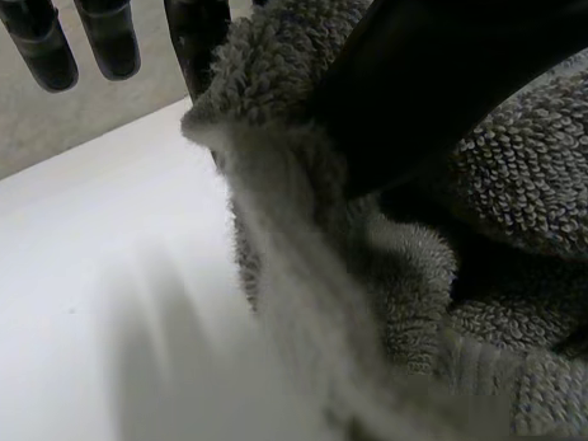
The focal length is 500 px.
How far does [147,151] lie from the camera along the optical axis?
0.522 m

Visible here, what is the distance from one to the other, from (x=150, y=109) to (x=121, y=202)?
0.677ft

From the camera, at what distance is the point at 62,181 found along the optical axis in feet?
1.705

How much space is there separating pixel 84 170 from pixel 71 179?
1.7cm

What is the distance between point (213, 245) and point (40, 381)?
0.467 feet

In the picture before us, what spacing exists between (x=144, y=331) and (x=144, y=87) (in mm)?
384

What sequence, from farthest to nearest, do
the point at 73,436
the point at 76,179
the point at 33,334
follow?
the point at 76,179, the point at 33,334, the point at 73,436

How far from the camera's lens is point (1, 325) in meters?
0.351

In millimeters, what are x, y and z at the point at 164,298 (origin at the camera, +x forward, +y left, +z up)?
(330, 87, -52)

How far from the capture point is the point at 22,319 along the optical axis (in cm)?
35.1

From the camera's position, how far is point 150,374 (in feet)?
0.930

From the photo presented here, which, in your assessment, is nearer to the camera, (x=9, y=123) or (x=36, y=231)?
(x=36, y=231)

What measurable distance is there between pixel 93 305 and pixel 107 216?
0.369 ft

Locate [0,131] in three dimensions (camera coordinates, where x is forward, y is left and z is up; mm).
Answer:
(551, 338, 102)

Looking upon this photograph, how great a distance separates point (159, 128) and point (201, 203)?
194 millimetres

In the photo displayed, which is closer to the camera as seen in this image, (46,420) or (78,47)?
(46,420)

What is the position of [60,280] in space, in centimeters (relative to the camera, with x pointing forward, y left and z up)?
(37.7, 18.1, -4.6)

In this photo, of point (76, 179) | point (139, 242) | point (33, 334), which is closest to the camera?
point (33, 334)

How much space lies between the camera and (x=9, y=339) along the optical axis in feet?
1.108

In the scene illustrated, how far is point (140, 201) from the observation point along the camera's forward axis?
441 mm

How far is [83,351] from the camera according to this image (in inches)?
12.20

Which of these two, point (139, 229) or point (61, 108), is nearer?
point (139, 229)

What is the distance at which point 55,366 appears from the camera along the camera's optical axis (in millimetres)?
306
